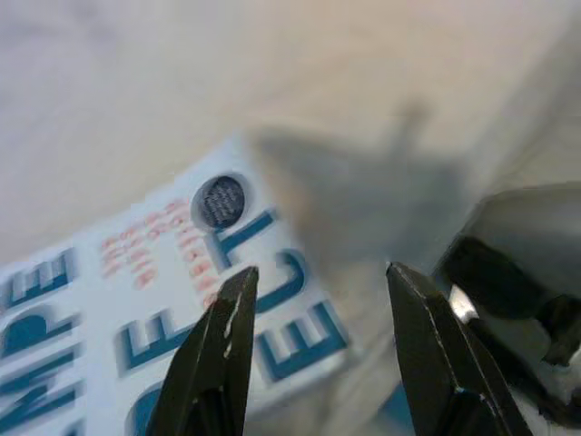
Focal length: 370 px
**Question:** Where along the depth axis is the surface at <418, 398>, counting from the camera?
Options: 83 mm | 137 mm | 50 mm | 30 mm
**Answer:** 83 mm

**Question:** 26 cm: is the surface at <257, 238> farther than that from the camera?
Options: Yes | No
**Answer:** No

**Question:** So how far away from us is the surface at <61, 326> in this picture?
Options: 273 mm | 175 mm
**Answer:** 175 mm

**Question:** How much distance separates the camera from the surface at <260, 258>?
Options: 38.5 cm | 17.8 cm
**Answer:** 17.8 cm

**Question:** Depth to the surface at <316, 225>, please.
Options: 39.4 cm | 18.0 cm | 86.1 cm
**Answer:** 18.0 cm

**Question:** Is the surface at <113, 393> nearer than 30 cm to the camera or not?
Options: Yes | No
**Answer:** Yes

